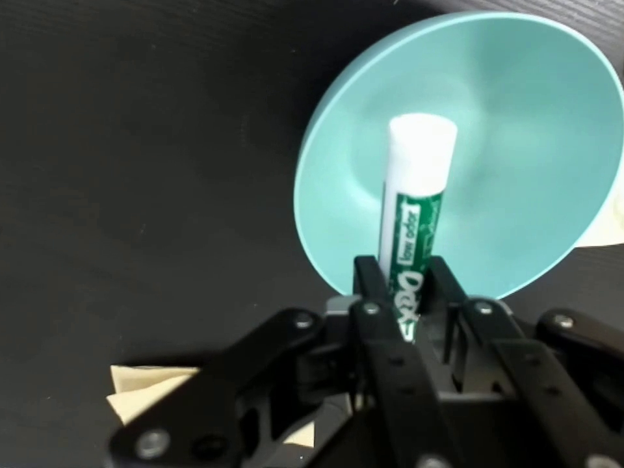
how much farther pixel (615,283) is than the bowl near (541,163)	120 mm.
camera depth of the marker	131 mm.
